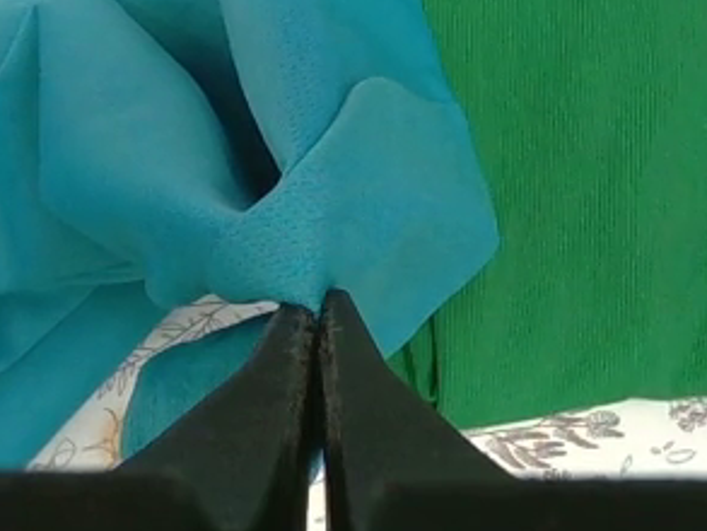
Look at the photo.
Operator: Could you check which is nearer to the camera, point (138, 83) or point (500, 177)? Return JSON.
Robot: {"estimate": "point (138, 83)"}
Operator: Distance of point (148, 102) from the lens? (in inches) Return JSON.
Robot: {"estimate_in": 8.0}
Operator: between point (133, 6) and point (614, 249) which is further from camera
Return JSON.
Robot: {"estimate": "point (614, 249)"}
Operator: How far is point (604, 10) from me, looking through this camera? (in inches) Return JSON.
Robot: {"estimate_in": 11.3}
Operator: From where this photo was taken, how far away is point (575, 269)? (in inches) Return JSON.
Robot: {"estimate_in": 11.9}
